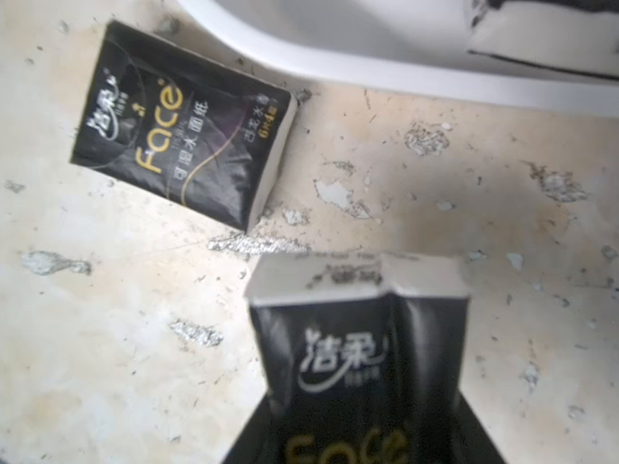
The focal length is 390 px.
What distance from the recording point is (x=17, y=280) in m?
0.169

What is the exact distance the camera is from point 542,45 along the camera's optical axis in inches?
3.55

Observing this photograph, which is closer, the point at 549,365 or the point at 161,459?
the point at 549,365

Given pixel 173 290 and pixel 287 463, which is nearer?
pixel 287 463

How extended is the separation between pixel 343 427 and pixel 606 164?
0.443 ft

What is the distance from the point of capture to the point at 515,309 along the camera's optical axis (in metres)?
0.148

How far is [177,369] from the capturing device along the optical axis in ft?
0.553

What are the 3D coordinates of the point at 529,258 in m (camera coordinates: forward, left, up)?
(0.144, -0.086, -0.009)

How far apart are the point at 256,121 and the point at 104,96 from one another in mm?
49

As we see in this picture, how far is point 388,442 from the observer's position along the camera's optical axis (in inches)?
2.90

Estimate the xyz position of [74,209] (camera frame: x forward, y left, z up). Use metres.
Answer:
(0.161, 0.091, 0.010)

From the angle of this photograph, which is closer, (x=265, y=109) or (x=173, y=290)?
(x=265, y=109)

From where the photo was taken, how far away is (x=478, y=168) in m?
0.140

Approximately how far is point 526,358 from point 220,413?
0.410ft

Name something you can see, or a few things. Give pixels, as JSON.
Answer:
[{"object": "white box", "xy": [350, 42]}, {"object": "black tissue packet", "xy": [356, 316]}]

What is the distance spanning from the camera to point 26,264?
16.7 centimetres

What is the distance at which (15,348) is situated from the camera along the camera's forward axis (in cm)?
17.5
